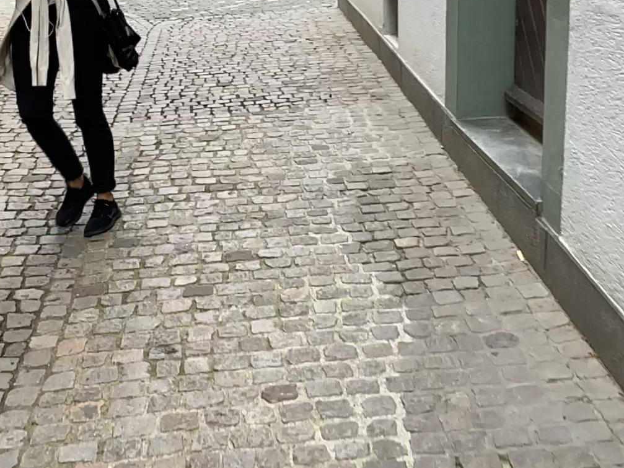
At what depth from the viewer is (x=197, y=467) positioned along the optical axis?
95.0 inches

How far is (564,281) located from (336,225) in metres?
1.09

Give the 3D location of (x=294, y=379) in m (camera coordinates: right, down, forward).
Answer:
(-0.05, 0.40, 2.77)

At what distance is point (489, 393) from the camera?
2651 mm

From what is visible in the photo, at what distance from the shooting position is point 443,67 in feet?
15.9

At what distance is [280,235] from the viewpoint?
378 centimetres

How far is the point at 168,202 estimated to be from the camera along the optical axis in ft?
13.7

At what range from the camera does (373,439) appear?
2.48 meters

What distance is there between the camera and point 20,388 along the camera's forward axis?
2.80 m

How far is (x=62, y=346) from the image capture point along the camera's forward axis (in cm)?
302

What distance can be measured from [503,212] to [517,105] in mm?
802

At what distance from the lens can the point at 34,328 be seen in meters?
3.14

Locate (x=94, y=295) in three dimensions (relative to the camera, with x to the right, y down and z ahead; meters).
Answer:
(-0.73, 0.21, 3.35)

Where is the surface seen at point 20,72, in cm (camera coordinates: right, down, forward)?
(-112, -62, 376)
